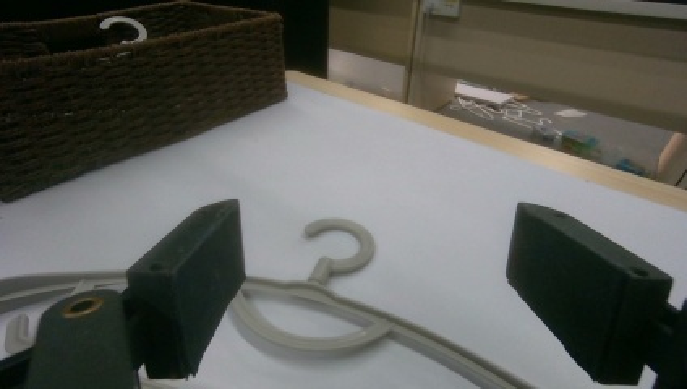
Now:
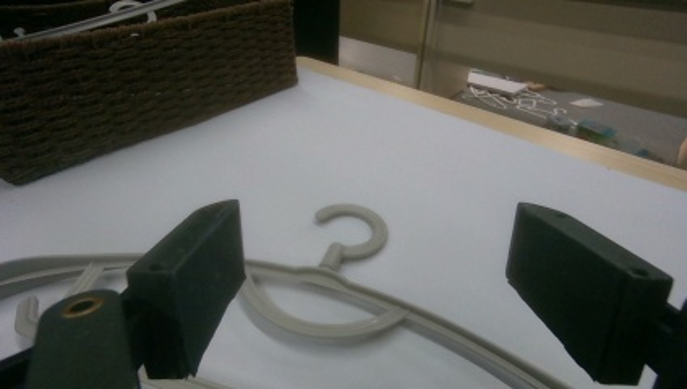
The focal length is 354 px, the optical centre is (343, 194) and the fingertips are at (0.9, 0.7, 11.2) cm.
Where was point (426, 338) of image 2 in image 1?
[412, 349]
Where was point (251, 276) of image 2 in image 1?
[241, 291]
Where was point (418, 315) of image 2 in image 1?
[404, 327]
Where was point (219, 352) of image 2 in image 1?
[210, 366]
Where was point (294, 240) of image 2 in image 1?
[283, 255]
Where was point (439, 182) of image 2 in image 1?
[426, 196]
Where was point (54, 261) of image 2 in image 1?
[44, 279]
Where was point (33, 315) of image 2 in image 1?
[23, 333]
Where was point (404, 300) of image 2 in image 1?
[391, 313]
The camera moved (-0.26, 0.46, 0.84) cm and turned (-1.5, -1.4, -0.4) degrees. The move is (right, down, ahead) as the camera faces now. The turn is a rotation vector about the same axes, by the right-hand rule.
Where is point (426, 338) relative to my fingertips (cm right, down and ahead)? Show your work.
Match in image 1: (412, 349)
Lens distortion: small
With the camera's turn undone = (412, 349) rotated by (1.5, 1.4, 0.4) degrees = (419, 339)
Disparity in x = 419 - 426 = -7 px, too small to triangulate
Depth ≈ 21.7 cm
Right of the camera = (x - centre x) × depth / focal length = (426 - 343) × 21.7 / 354 = 5.1 cm
Down from the camera = (y - centre y) × depth / focal length = (338 - 194) × 21.7 / 354 = 8.8 cm
From the fingertips = (right, down, depth) - fingertips = (5.1, 8.8, 21.7) - (0.9, 0.7, 11.2) = (4.2, 8.1, 10.5) cm
Between the fingers? no
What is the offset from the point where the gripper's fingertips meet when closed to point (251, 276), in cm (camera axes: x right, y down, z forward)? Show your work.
Match in image 1: (241, 291)
Lens distortion: small
With the camera's turn undone = (241, 291) rotated by (1.5, 1.4, 0.4) degrees = (250, 280)
Disparity in y = 280 - 276 = 4 px, too small to triangulate
Depth ≈ 25.3 cm
Right of the camera = (x - centre x) × depth / focal length = (251 - 343) × 25.3 / 354 = -6.6 cm
Down from the camera = (y - centre y) × depth / focal length = (276 - 194) × 25.3 / 354 = 5.9 cm
From the fingertips = (right, down, depth) - fingertips = (-6.6, 5.9, 25.3) - (0.9, 0.7, 11.2) = (-7.5, 5.2, 14.1) cm
Between the fingers? no
